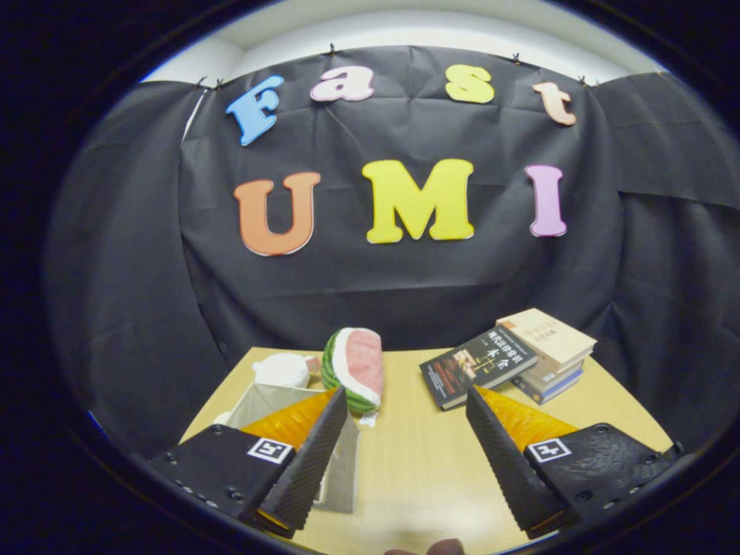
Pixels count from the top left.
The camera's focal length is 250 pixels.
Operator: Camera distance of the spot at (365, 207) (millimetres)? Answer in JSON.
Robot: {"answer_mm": 784}
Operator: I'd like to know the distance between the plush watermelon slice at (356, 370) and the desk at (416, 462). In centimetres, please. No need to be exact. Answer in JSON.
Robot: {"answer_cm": 27}
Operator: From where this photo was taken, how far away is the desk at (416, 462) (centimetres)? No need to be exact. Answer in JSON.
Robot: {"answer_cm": 34}
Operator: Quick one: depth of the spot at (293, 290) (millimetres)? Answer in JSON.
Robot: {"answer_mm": 865}
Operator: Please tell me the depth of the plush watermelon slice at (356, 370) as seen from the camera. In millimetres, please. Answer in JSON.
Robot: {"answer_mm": 527}
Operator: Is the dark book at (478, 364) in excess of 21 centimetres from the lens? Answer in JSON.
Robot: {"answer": true}
